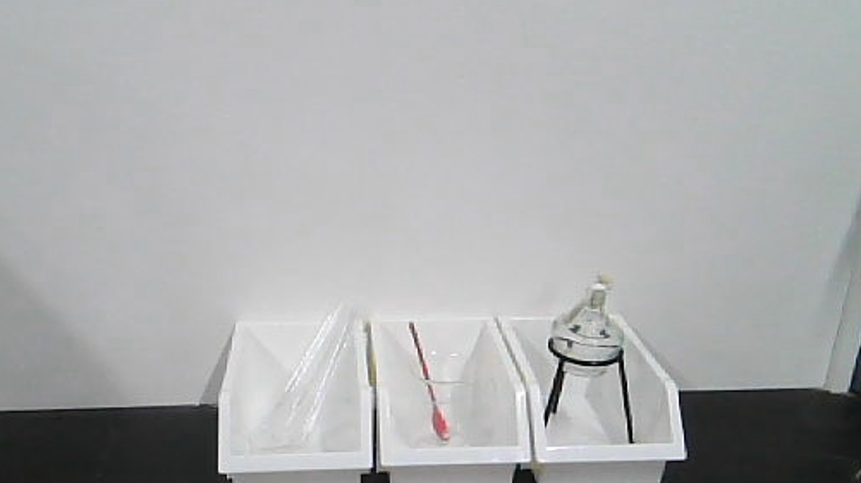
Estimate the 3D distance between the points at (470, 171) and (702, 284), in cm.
33.3
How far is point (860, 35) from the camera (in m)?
0.931
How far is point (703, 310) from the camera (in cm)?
106.8
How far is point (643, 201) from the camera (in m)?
0.996
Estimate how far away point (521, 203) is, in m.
0.986
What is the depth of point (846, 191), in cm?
100.9
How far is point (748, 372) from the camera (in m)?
1.106
